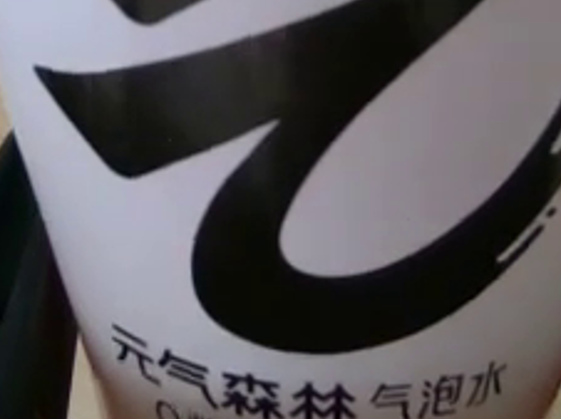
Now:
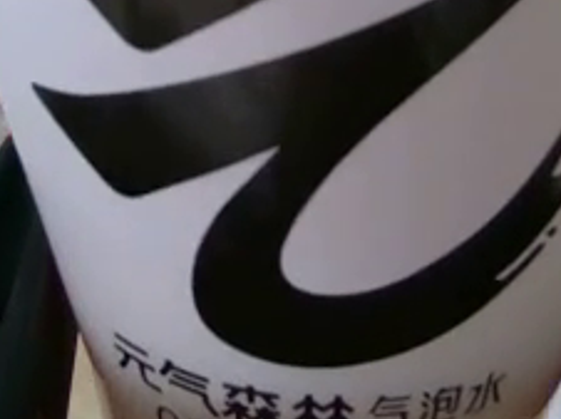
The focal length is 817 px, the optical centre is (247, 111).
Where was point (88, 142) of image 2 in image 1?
on the gripper
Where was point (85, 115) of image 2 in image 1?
on the gripper
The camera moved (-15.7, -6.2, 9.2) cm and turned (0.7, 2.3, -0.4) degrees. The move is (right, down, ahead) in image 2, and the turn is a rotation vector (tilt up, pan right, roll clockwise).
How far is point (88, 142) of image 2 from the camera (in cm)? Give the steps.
In image 1: it moves with the camera, so can't triangulate
Estimated depth ~ 6.8 cm
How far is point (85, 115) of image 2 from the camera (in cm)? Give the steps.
In image 1: it moves with the camera, so can't triangulate
Estimated depth ~ 6.7 cm
